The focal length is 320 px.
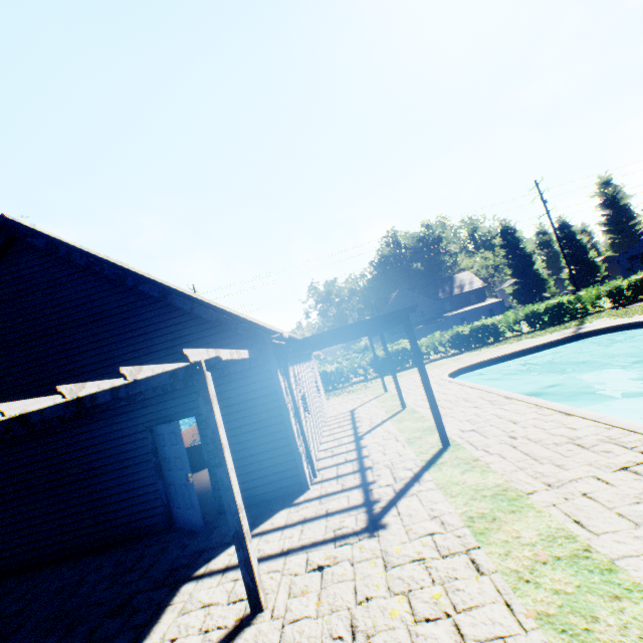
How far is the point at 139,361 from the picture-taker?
24.3 ft

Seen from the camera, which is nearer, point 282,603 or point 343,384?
point 282,603

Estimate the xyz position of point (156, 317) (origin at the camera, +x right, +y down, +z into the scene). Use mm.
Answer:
(-3851, -82, 7492)

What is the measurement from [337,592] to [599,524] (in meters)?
3.04

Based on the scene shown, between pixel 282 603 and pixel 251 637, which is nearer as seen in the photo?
pixel 251 637

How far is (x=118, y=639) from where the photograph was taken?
13.1ft

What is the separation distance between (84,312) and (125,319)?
1013 millimetres

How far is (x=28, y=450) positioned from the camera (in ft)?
24.2

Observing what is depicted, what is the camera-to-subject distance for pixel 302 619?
3.47 m

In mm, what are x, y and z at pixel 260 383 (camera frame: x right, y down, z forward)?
(-1362, 1384, 7203)

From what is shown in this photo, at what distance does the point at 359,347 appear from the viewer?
43.7m

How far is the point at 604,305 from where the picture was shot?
2728 centimetres

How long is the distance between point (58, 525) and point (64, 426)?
2.16m

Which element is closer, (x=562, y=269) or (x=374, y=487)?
(x=374, y=487)

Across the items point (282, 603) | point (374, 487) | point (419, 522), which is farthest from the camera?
point (374, 487)

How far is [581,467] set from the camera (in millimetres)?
4770

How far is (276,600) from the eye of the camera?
3.88 meters

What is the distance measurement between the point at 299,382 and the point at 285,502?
3971 mm

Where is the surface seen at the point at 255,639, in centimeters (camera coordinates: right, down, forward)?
(-69, 335, 339)

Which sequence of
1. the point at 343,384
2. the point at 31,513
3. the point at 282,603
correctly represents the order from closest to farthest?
the point at 282,603
the point at 31,513
the point at 343,384

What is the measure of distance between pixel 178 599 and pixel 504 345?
22.4 meters

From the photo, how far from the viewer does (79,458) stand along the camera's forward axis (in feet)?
23.9

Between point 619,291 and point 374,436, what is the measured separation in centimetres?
2683
